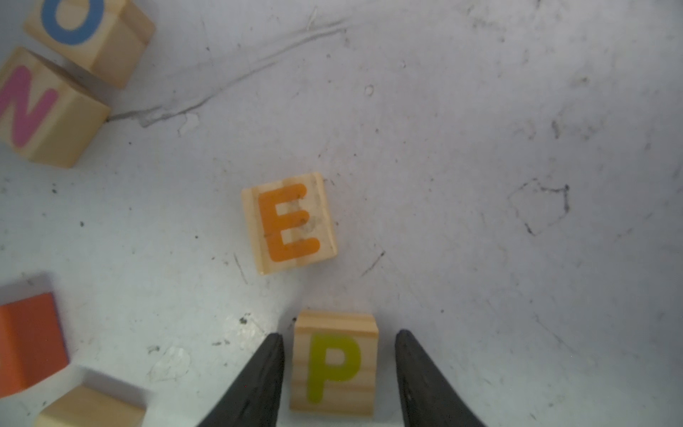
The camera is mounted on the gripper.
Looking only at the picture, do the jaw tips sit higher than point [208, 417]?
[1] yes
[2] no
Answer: [1] yes
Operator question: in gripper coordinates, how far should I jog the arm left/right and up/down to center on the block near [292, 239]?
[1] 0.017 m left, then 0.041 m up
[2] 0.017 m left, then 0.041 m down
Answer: [1] 0.017 m left, then 0.041 m up
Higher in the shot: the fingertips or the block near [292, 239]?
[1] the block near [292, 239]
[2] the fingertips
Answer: [1] the block near [292, 239]
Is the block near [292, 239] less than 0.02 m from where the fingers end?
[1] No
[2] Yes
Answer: [1] No
